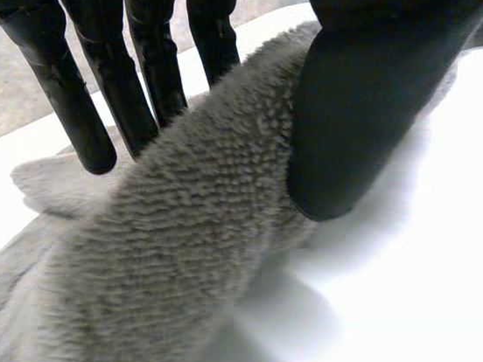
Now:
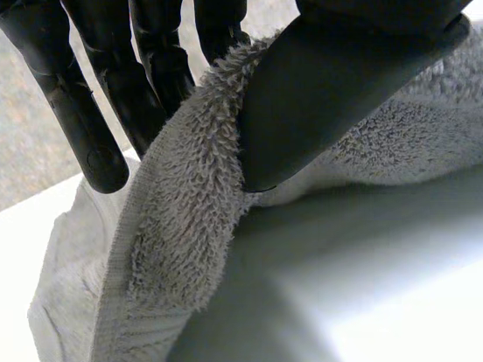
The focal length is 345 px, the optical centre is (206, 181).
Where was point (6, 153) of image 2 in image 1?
out of view
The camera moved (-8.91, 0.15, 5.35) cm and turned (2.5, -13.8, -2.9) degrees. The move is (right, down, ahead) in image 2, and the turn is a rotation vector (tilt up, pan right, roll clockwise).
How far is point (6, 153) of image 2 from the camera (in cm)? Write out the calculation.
Same point in image 1: out of view, so can't triangulate
Estimated depth ≈ 62.6 cm
